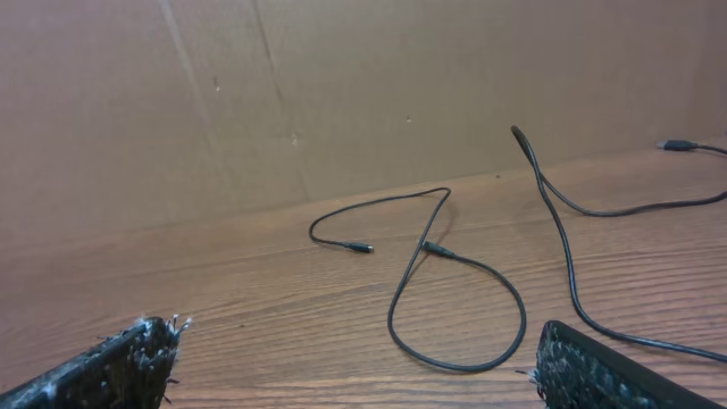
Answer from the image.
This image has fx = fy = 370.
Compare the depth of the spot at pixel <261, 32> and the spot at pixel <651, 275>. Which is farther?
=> spot at pixel <261, 32>
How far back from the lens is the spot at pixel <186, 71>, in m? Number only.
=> 0.582
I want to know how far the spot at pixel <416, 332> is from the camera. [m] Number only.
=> 0.335
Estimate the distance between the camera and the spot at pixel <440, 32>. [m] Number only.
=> 0.529
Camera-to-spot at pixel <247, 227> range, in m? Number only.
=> 0.616
